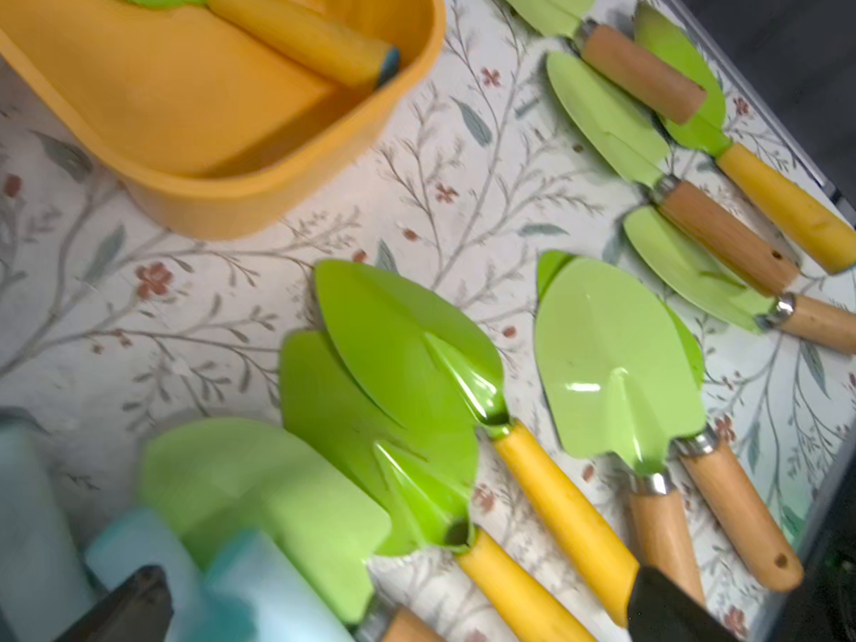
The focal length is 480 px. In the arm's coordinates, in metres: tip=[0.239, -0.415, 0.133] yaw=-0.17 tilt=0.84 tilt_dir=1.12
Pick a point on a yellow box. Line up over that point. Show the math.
Yellow box: pixel (220, 128)
Going straight down, the gripper lands at: (319, 541)
Offset right in the picture ≈ -0.057 m
Offset up in the picture ≈ 0.175 m
Picture right, in the arm's axes = (cos(yaw), sin(yaw)) = (cos(-0.17), sin(-0.17)) = (0.986, -0.169)
Picture up, in the arm's axes = (-sin(yaw), cos(yaw)) = (0.169, 0.986)
Move = offset right × picture right + offset up × picture up = -0.057 × (0.986, -0.169) + 0.175 × (0.169, 0.986) = (-0.027, 0.182) m
Goal = tip + move = (0.239, -0.415) + (-0.027, 0.182) = (0.212, -0.233) m
Distance to move = √((-0.027)² + 0.182²) = 0.184 m
Lined up before the move (within 0.02 m)? 0.184 ≥ 0.02, so no
